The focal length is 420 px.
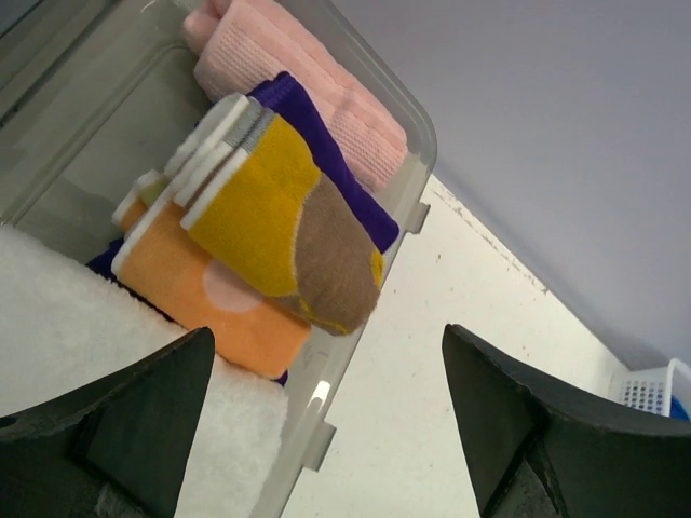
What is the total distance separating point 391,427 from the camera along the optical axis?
46.6cm

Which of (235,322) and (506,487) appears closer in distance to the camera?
(506,487)

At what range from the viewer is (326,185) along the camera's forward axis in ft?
0.843

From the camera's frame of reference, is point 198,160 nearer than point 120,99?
Yes

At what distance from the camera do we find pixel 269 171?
229 mm

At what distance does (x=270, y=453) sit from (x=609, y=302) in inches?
24.82

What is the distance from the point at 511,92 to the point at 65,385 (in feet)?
1.377

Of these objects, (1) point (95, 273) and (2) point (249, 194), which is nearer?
(2) point (249, 194)

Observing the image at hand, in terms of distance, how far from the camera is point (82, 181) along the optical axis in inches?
12.26

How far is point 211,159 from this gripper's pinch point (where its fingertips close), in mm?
123

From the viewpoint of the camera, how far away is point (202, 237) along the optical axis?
0.745ft

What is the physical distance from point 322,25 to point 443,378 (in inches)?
16.08

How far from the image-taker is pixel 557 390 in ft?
0.290

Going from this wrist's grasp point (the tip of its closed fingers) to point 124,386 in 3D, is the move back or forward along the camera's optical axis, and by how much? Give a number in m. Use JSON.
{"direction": "back", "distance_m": 0.056}

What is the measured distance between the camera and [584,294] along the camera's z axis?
68.2 centimetres

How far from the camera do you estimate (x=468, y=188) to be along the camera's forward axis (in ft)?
1.827

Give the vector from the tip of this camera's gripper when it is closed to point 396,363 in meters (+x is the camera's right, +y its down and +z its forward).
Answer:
(0.058, 0.090, 0.331)

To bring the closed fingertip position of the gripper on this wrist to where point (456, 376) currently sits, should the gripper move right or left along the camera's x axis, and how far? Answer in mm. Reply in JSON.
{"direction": "right", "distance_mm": 41}

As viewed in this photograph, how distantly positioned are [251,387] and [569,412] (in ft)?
0.724

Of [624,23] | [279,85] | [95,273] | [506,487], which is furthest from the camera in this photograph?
[624,23]

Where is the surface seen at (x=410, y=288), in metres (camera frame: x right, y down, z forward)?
(0.069, 0.031, 0.502)

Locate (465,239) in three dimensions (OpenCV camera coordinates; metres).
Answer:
(0.154, -0.032, 0.572)

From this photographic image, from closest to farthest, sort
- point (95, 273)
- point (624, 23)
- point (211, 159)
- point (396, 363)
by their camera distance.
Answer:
point (211, 159) → point (95, 273) → point (624, 23) → point (396, 363)

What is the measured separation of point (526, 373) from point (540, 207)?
1.607 feet

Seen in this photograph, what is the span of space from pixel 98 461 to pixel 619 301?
75.3 cm

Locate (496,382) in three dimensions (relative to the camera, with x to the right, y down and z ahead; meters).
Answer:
(0.034, 0.028, 0.099)

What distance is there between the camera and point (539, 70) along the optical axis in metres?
0.370
